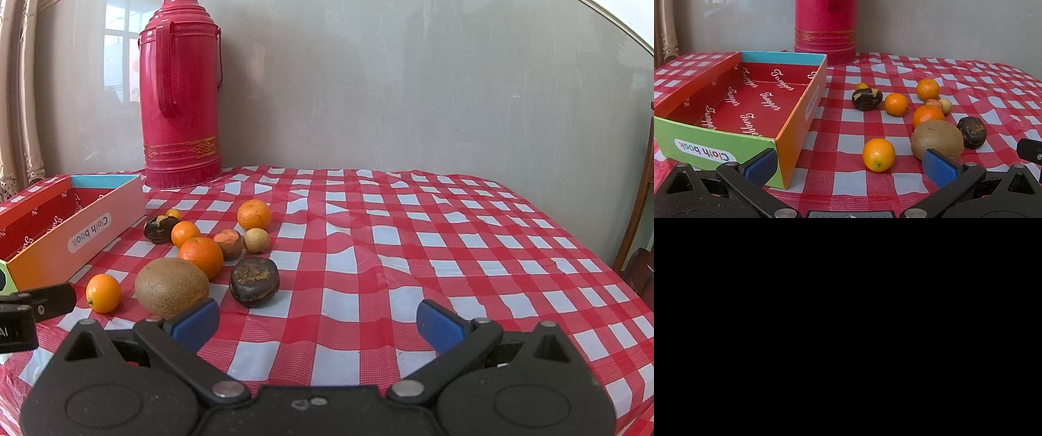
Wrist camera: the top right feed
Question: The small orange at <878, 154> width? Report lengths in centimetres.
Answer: 3.1 cm

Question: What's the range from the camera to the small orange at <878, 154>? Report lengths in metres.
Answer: The depth is 0.196 m.

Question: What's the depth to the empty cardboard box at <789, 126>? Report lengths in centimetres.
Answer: 17.8 cm.

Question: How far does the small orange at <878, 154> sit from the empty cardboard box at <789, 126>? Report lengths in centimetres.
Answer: 8.3 cm

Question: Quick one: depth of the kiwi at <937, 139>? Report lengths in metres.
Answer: The kiwi at <937, 139> sits about 0.202 m away.

